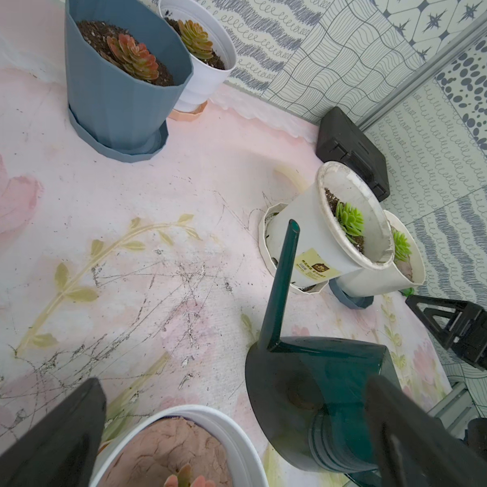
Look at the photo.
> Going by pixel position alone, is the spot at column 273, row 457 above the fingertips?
No.
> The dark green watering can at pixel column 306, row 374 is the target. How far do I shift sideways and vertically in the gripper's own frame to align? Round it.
The gripper should go 3 inches right and 7 inches down.
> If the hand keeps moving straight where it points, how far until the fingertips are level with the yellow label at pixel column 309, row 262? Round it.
11 inches forward.
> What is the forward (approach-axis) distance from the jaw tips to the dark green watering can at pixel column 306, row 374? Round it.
It's 6 inches.
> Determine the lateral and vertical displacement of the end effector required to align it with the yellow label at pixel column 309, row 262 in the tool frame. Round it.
The sideways and vertical offset from the gripper's axis to the yellow label at pixel column 309, row 262 is 4 inches right and 5 inches down.
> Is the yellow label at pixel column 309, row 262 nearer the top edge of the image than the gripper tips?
Yes.
